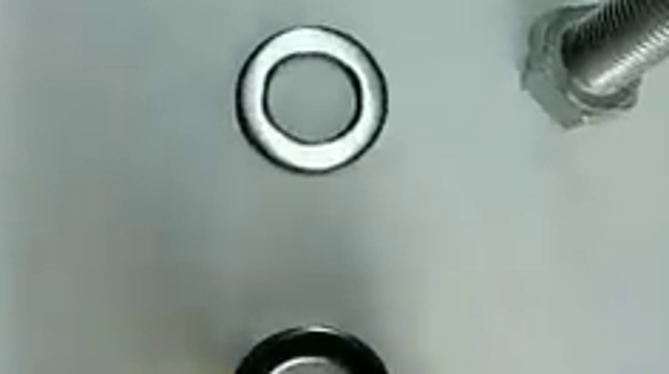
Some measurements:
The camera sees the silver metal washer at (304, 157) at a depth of 13.8 cm.
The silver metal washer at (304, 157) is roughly 3.5 cm across.
